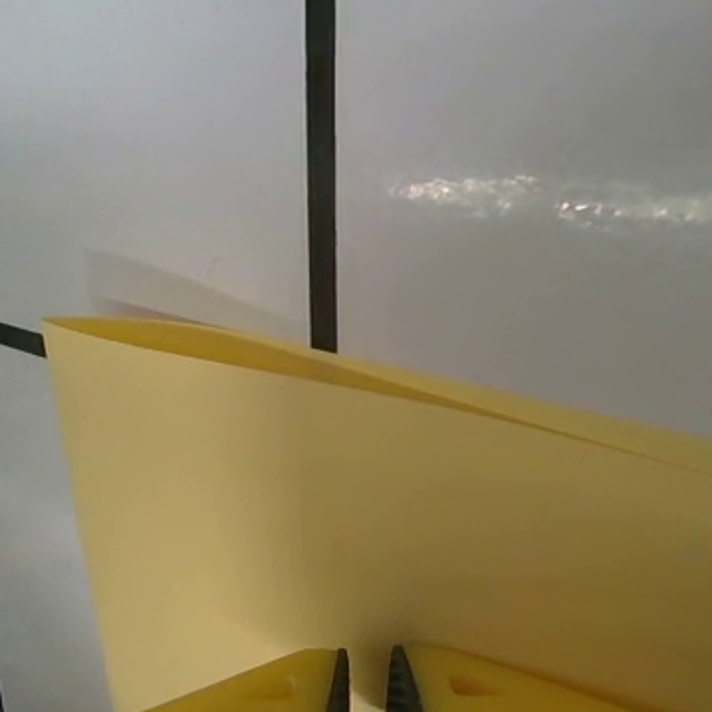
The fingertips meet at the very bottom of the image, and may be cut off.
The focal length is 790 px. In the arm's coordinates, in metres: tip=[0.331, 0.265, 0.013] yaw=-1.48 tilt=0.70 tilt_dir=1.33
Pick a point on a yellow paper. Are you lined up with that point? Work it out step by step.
Yellow paper: pixel (268, 512)
Going straight down, the gripper lands at: (381, 681)
Offset right in the picture ≈ -0.016 m
Offset up in the picture ≈ 0.019 m
Picture right, in the arm's axes = (cos(yaw), sin(yaw)) = (cos(-1.48), sin(-1.48)) = (0.091, -0.996)
Picture up, in the arm's axes = (-sin(yaw), cos(yaw)) = (0.996, 0.091)
Move = offset right × picture right + offset up × picture up = -0.016 × (0.091, -0.996) + 0.019 × (0.996, 0.091) = (0.017, 0.018) m
New position = tip + move = (0.331, 0.265) + (0.017, 0.018) = (0.348, 0.283) m
Length of the move = √(0.017² + 0.018²) = 0.025 m
Lined up (within 0.02 m)? 0.025 ≥ 0.02, so no
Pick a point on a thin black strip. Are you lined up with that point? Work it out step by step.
Thin black strip: pixel (322, 139)
Going straight down, the gripper lands at: (381, 681)
Offset right in the picture ≈ -0.005 m
Offset up in the picture ≈ 0.063 m
Picture right, in the arm's axes = (cos(yaw), sin(yaw)) = (cos(-1.48), sin(-1.48)) = (0.091, -0.996)
Picture up, in the arm's axes = (-sin(yaw), cos(yaw)) = (0.996, 0.091)
Move = offset right × picture right + offset up × picture up = -0.005 × (0.091, -0.996) + 0.063 × (0.996, 0.091) = (0.062, 0.011) m
New position = tip + move = (0.331, 0.265) + (0.062, 0.011) = (0.393, 0.276) m
Length of the move = √(0.062² + 0.011²) = 0.063 m
Lined up (within 0.02 m)? 0.063 ≥ 0.02, so no
